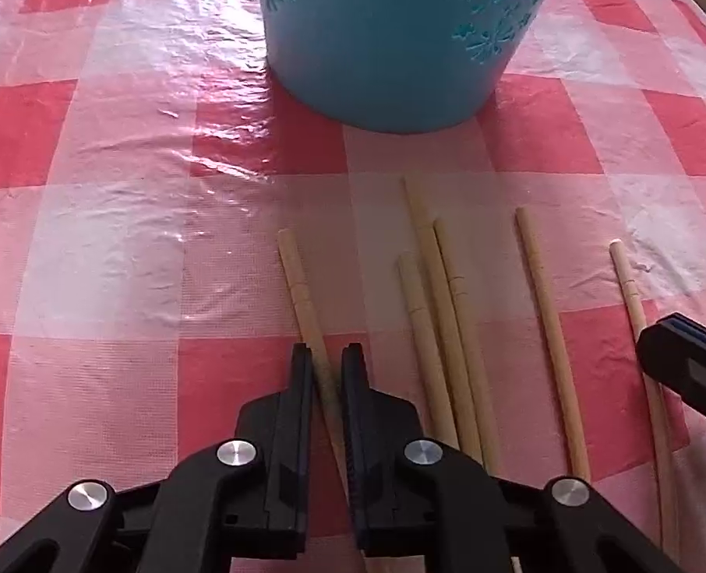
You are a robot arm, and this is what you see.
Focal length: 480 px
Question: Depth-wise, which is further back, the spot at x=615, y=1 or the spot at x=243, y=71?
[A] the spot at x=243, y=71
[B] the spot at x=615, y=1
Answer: [B]

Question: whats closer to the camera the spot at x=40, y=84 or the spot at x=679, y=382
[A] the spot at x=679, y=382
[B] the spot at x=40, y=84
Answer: [A]

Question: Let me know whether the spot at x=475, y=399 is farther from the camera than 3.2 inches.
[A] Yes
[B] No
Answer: [A]

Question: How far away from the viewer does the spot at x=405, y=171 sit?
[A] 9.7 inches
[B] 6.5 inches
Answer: [B]

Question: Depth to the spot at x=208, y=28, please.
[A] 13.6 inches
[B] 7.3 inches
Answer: [B]

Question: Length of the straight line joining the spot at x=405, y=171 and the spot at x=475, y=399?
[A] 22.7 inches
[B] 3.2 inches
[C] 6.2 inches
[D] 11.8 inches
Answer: [B]

